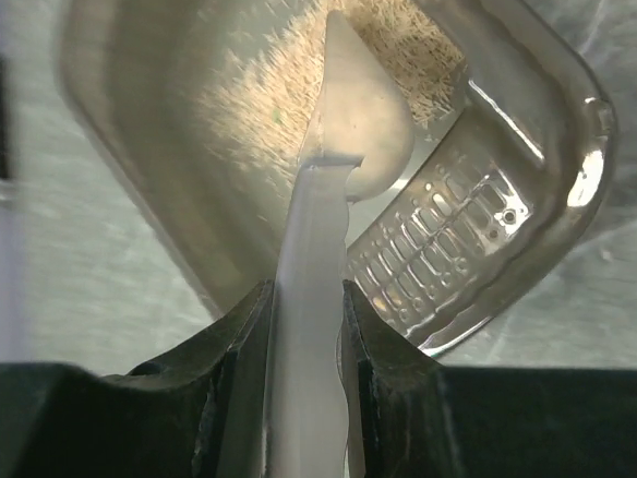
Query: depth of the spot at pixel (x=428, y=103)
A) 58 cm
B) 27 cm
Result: B) 27 cm
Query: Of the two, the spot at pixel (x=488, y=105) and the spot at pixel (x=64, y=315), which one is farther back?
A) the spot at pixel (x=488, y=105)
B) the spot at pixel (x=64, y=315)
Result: B) the spot at pixel (x=64, y=315)
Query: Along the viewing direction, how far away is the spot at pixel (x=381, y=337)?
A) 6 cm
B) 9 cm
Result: B) 9 cm
